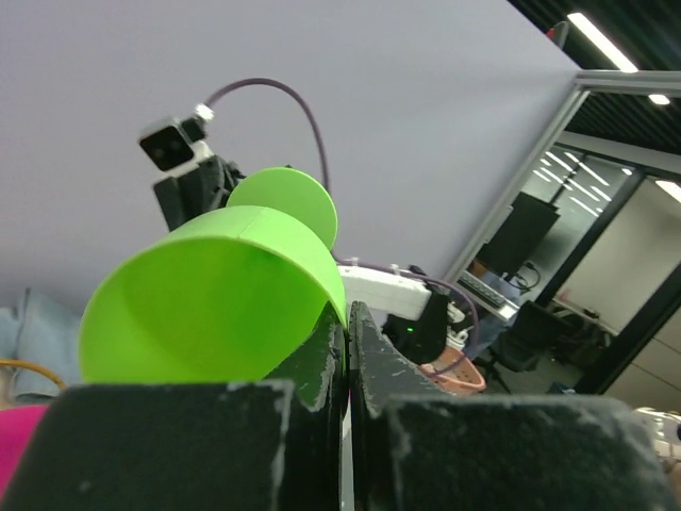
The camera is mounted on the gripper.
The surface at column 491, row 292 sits one hundred eighteen centimetres from the camera.
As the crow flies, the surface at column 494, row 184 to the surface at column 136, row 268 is eighty-nine centimetres.
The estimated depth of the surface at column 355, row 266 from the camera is fifty-seven centimetres.
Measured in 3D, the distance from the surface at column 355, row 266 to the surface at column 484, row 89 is fifty centimetres.
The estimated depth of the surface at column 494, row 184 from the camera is ninety-three centimetres.
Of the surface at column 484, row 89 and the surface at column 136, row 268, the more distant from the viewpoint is the surface at column 484, row 89.
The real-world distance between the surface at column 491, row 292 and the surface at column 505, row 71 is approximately sixty centimetres.
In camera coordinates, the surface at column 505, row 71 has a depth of eighty-two centimetres.
